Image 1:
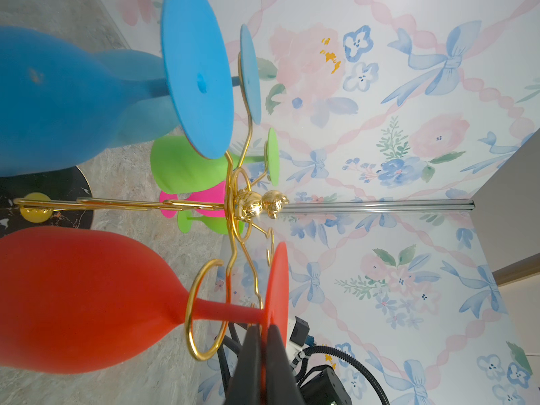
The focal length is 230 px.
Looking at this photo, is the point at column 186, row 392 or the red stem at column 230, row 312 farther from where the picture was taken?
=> the point at column 186, row 392
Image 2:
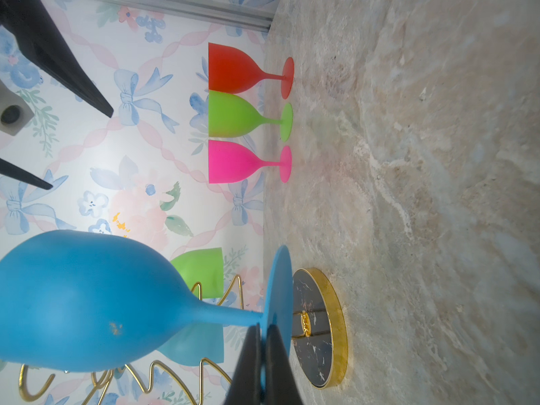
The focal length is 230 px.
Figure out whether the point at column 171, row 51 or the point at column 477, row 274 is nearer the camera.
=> the point at column 477, row 274
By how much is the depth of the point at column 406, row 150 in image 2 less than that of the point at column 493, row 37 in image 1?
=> 25.1cm
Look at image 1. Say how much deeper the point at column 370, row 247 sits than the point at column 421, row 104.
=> 30.0cm
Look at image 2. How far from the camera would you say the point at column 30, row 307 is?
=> 8.2cm
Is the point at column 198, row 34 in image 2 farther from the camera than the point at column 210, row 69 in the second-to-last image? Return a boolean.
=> true
